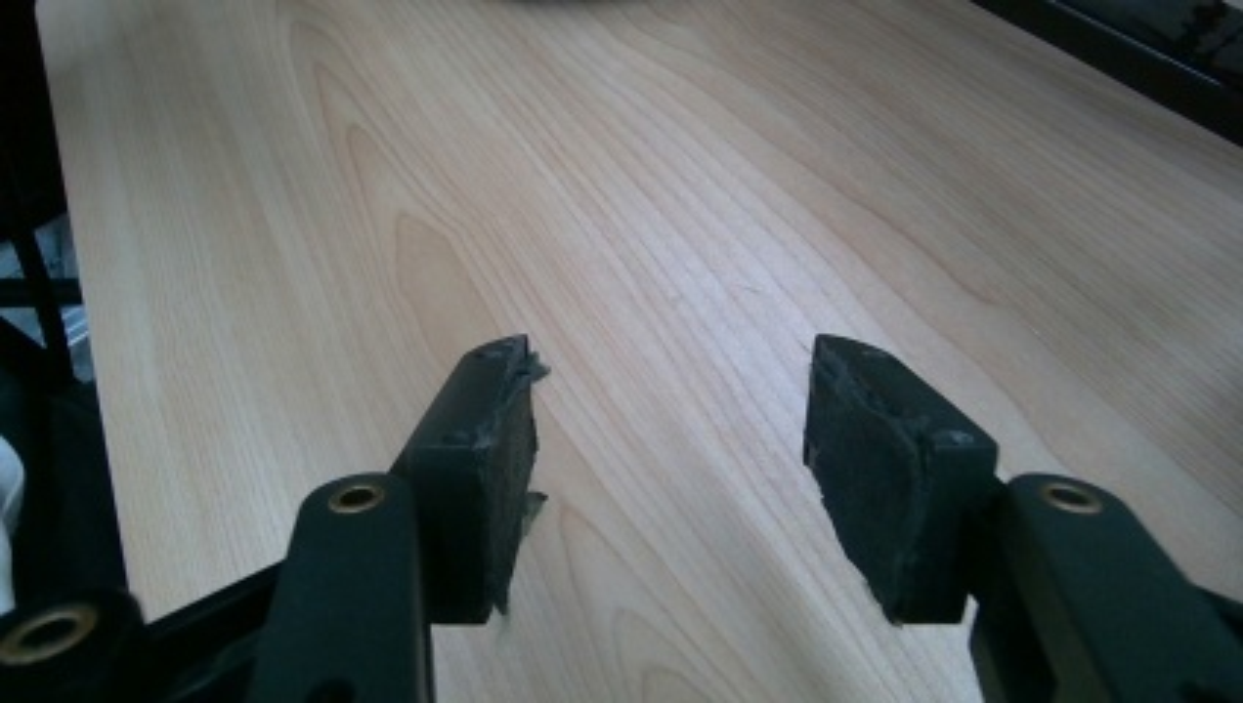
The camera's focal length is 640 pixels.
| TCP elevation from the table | 6.5 cm. |
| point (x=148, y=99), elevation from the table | 0.0 cm. |
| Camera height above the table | 16.9 cm. |
